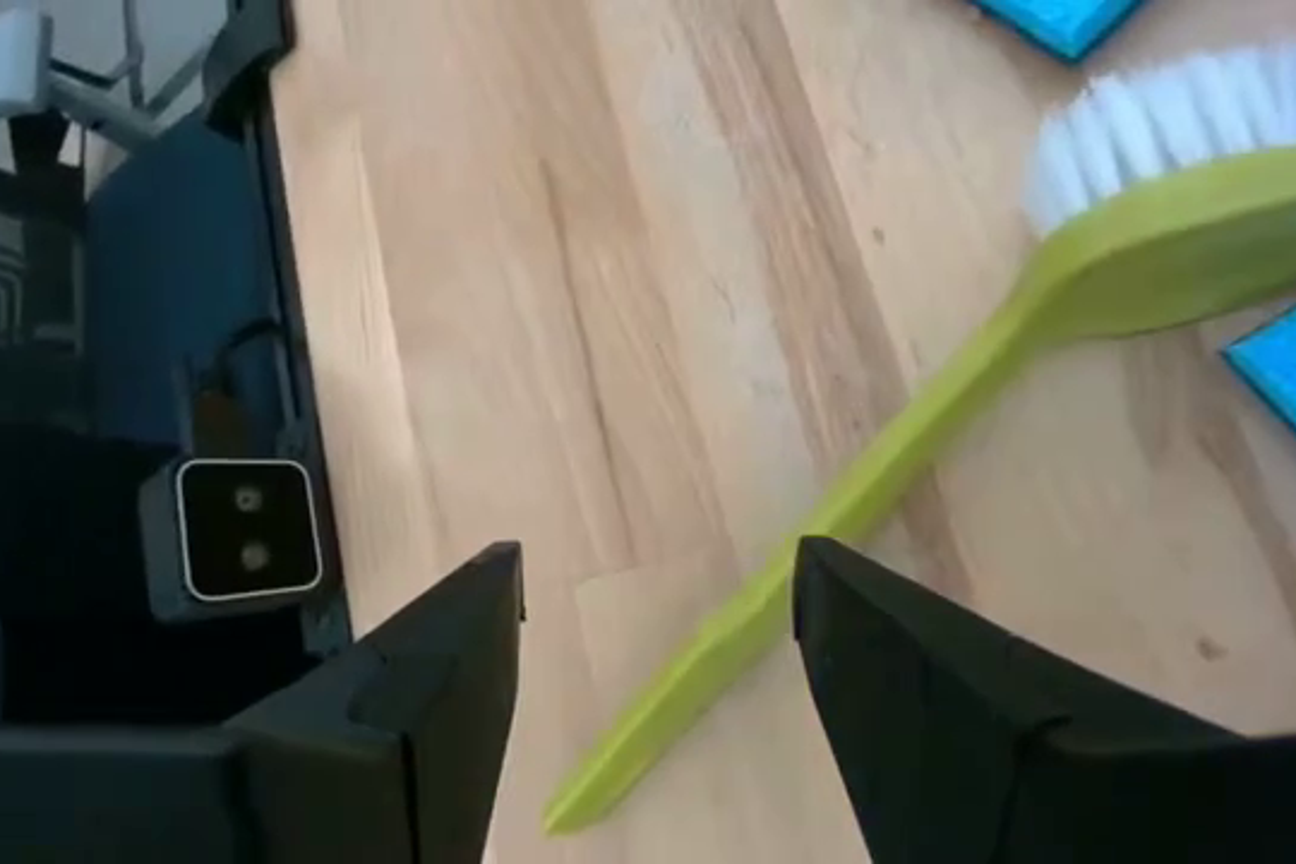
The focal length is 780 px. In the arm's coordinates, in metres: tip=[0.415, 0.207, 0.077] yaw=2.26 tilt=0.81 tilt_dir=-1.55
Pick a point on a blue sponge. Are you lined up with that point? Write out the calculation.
Blue sponge: at (1285, 358)
Spot straight below the gripper: (828, 552)
Error right in the image ≈ 0.072 m
Error up in the image ≈ 0.030 m
Image right, in the arm's axes = (cos(yaw), sin(yaw)) = (cos(2.26), sin(2.26)) = (-0.636, 0.772)
Image up, in the arm's axes = (-sin(yaw), cos(yaw)) = (-0.772, -0.636)
Move = error right × image right + error up × image up = 0.072 × (-0.636, 0.772) + 0.030 × (-0.772, -0.636) = (-0.069, 0.037) m
Goal = tip + move = (0.415, 0.207) + (-0.069, 0.037) = (0.346, 0.244) m
Distance to move = √((-0.069)² + 0.037²) = 0.078 m
Lined up (within 0.02 m)? 0.078 ≥ 0.02, so no
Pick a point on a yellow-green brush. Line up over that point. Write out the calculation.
Yellow-green brush: at (1184, 200)
Spot straight below the gripper: (828, 552)
Error right in the image ≈ 0.062 m
Error up in the image ≈ 0.049 m
Image right, in the arm's axes = (cos(yaw), sin(yaw)) = (cos(2.26), sin(2.26)) = (-0.636, 0.772)
Image up, in the arm's axes = (-sin(yaw), cos(yaw)) = (-0.772, -0.636)
Move = error right × image right + error up × image up = 0.062 × (-0.636, 0.772) + 0.049 × (-0.772, -0.636) = (-0.077, 0.017) m
Goal = tip + move = (0.415, 0.207) + (-0.077, 0.017) = (0.338, 0.224) m
Distance to move = √((-0.077)² + 0.017²) = 0.079 m
Already lined up (within 0.02 m)? 0.079 ≥ 0.02, so no
